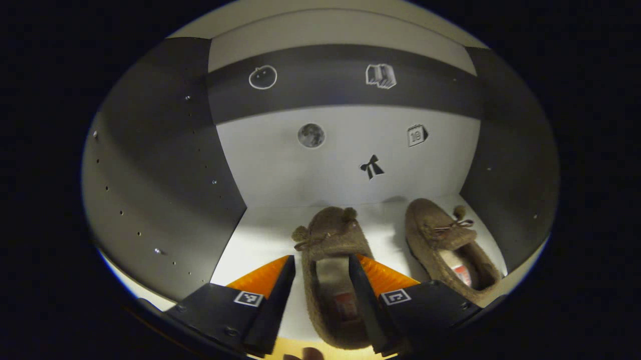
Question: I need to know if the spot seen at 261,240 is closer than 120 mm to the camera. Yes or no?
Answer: no

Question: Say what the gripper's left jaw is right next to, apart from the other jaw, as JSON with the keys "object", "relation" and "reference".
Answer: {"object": "gripper's left jaw", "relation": "next to", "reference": "left brown shoe"}

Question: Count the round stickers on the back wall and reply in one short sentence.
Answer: There are two round stickers on the back wall.

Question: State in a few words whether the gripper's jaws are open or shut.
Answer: Open

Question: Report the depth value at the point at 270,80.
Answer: Estimated at 182 mm.

